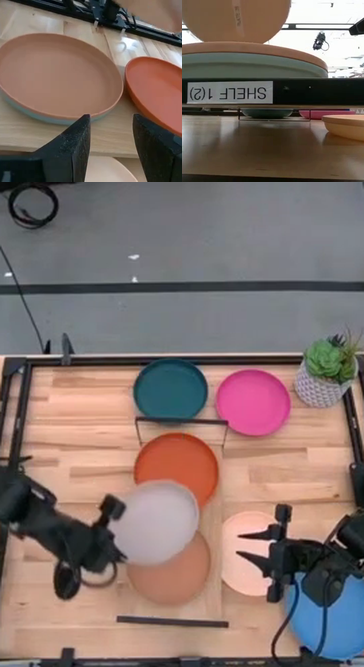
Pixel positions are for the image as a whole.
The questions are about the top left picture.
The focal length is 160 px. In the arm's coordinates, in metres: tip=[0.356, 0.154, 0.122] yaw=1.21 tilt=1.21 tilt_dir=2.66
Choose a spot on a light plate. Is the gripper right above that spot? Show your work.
Light plate: pixel (33, 112)
Going straight down, the gripper lands at: (81, 174)
Gap right in the image ≈ -0.063 m
Gap up in the image ≈ 0.050 m
Image right, in the arm's axes = (cos(yaw), sin(yaw)) = (cos(1.21), sin(1.21)) = (0.353, 0.936)
Image up, in the arm's axes = (-sin(yaw), cos(yaw)) = (-0.936, 0.353)
Move = gap right · image right + gap up · image up = -0.063 · (0.353, 0.936) + 0.050 · (-0.936, 0.353) = (-0.069, -0.041) m
Target = tip + move = (0.356, 0.154) + (-0.069, -0.041) = (0.287, 0.113) m
Distance to move = √((-0.069)² + (-0.041)²) = 0.080 m
Lined up (within 0.02 m)? 0.080 ≥ 0.02, so no
